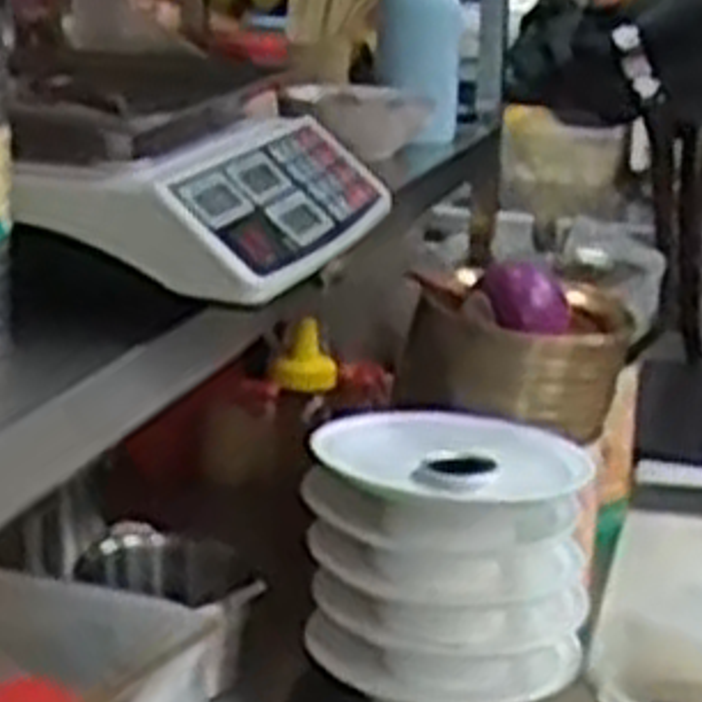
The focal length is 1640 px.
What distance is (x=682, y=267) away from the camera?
2147mm

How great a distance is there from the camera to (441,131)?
5.158ft

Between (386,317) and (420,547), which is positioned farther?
(386,317)

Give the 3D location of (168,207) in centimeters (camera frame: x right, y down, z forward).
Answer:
(-9.9, -7.8, 88.8)

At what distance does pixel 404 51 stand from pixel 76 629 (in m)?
0.700

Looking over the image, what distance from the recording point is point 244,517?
164.8 centimetres

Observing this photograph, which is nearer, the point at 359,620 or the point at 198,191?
the point at 198,191

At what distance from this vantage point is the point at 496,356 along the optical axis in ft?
4.319

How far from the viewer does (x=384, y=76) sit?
1572 millimetres

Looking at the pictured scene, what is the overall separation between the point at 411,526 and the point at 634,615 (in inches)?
7.03

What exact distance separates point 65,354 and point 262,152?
0.750ft

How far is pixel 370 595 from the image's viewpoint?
1210 mm

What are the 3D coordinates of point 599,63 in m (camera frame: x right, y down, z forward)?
(0.262, -0.304, 1.735)

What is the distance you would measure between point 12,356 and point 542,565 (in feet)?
1.765

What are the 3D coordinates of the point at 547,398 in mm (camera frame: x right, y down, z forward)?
(160, 38, 1353)

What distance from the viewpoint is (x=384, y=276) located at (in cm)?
186.0

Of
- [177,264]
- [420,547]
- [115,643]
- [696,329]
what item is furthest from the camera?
[696,329]

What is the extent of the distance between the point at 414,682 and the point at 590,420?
0.966 feet

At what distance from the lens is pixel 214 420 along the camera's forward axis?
1.607m

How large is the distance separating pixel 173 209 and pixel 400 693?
48.9 centimetres

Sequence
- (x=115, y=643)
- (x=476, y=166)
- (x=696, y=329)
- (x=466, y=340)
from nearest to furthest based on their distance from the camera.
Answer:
1. (x=115, y=643)
2. (x=466, y=340)
3. (x=476, y=166)
4. (x=696, y=329)

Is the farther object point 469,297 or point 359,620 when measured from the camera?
point 469,297

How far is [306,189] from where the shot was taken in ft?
3.423
